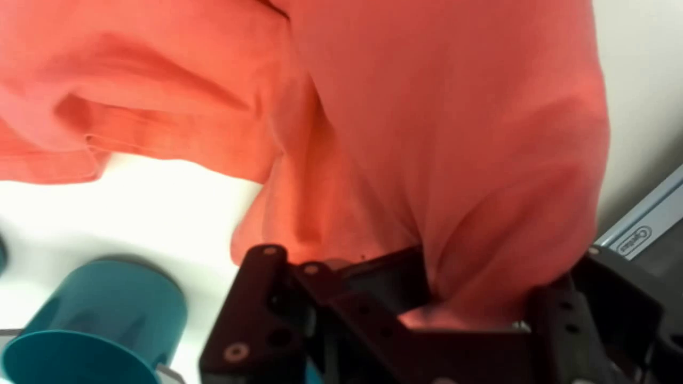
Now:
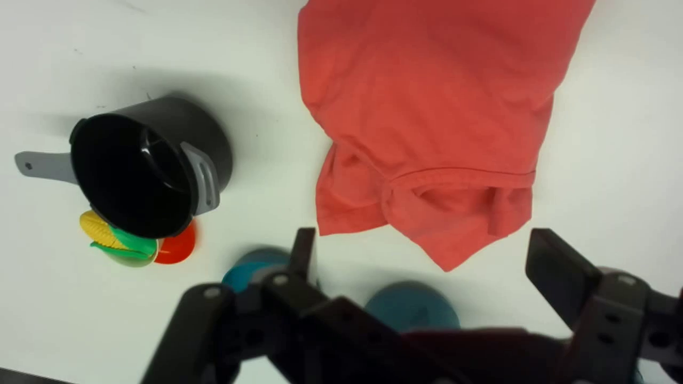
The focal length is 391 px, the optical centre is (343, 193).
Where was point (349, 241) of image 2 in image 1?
[43, 192]
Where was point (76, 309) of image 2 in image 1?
out of view
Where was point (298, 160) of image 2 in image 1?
out of view
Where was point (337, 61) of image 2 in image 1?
out of view
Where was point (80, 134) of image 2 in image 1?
out of view
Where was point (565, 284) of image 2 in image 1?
on the gripper
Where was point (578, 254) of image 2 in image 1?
on the gripper
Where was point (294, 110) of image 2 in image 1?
out of view
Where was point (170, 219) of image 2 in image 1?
out of view
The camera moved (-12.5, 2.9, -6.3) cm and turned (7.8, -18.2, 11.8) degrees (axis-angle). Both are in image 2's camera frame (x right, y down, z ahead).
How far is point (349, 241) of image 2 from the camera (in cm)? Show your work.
Same point in image 1: (43, 192)
Lens distortion: small
Without the rotation = (43, 192) rotated by (-7.8, 18.2, -11.8) degrees = (212, 283)
Parallax in x = 212 − 349 = -137 px
Pixels from centre = 212 − 343 = -131 px
Depth = (focal length × move right − pixels from centre × move ahead) / parallax = (391 × (-12.5) − (-131) × (-6.3)) / (-137) = (-4887.5 − 825.3) / (-137) = -5712.8 / (-137) = 41.7 cm
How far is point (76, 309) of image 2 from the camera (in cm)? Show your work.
Same point in image 1: out of view, so can't triangulate
Estimated depth ≈ 55.8 cm
